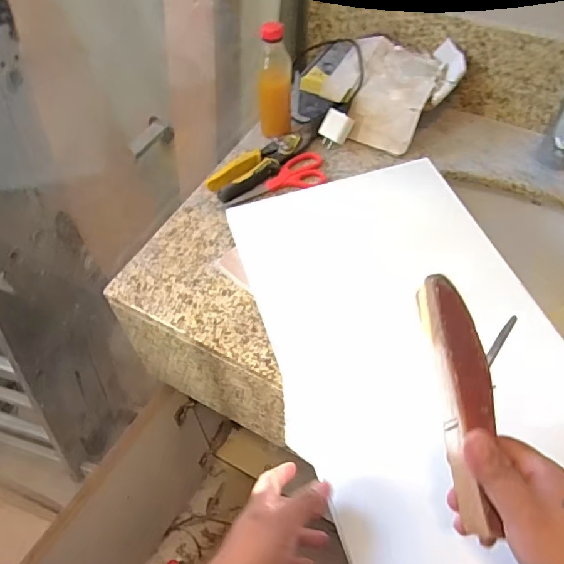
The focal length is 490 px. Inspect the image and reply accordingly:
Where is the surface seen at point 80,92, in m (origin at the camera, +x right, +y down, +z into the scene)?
(-0.380, -0.357, 0.918)

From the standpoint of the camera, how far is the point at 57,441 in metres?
1.13

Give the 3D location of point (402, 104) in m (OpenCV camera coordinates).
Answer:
(0.185, -0.273, 0.749)

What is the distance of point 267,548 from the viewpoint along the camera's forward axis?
38.6 centimetres

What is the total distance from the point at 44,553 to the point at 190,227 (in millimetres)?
521

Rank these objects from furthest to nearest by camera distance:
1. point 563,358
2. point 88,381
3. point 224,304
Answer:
point 88,381 > point 224,304 > point 563,358

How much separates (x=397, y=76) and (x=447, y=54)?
8.9 cm

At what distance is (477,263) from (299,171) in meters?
0.29

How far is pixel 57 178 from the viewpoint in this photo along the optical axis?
93.1cm

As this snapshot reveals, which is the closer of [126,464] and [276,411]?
[276,411]

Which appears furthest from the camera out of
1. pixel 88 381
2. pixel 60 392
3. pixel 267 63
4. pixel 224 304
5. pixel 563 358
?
pixel 88 381

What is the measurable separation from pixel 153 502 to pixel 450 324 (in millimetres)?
799

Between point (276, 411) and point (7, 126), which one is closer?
point (276, 411)

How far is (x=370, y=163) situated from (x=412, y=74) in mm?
151

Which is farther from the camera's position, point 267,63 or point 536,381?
point 267,63

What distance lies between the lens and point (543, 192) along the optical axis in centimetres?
71.6

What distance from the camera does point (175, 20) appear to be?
2.731 feet

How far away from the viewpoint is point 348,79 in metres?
0.77

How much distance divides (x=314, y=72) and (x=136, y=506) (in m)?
0.83

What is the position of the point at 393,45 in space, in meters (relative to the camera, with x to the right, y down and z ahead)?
(0.181, -0.383, 0.789)

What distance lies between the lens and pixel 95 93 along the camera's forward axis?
36.35 inches

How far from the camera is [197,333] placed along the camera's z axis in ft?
1.95

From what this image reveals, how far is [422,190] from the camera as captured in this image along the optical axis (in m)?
0.67
